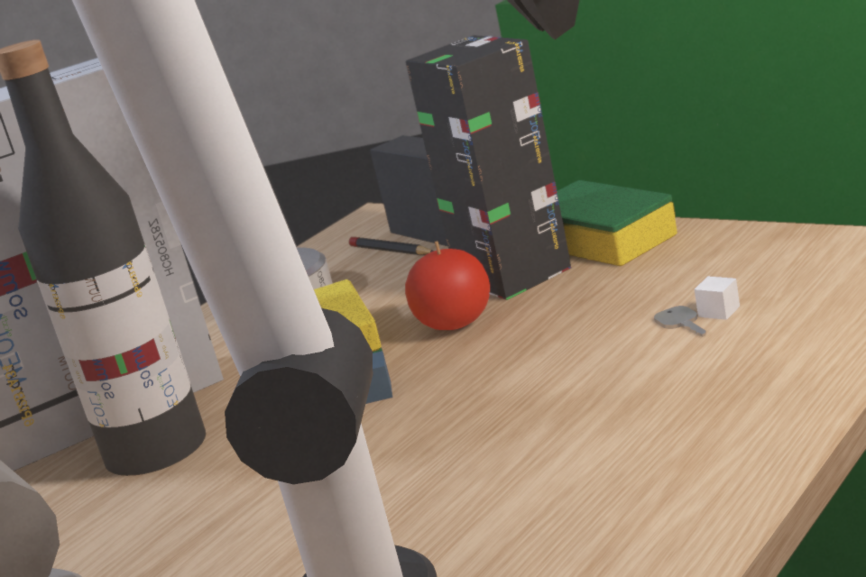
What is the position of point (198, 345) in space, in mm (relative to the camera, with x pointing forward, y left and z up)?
(1010, 182, -45)

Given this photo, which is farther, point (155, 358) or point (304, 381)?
point (155, 358)

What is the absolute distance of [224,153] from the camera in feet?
1.847

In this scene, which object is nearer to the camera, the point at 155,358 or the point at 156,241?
the point at 155,358

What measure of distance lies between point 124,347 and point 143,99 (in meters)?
0.359

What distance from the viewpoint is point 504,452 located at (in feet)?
2.730

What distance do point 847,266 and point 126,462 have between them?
1.794 feet

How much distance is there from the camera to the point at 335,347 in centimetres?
61.5

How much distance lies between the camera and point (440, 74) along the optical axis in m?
0.998

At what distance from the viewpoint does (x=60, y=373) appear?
96.0cm

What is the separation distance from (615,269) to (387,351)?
20.2 cm

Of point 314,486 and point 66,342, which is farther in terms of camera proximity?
point 66,342

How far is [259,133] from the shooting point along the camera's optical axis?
4.204 metres

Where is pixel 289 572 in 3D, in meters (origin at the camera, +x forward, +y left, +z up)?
(0.759, 0.084, -0.167)

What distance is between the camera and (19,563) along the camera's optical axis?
2.209 feet

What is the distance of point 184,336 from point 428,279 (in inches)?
7.63

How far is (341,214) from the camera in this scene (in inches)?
142.50
